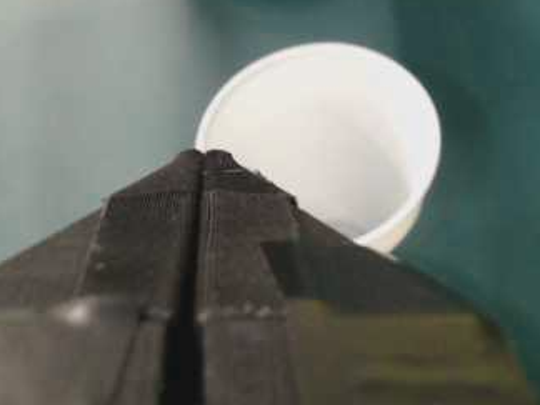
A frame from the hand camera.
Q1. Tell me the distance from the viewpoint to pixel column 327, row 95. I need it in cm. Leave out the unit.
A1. 36.5

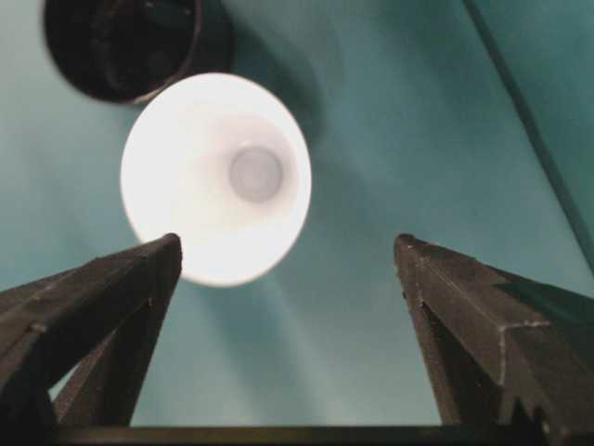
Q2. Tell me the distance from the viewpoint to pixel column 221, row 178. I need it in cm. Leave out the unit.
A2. 30.0

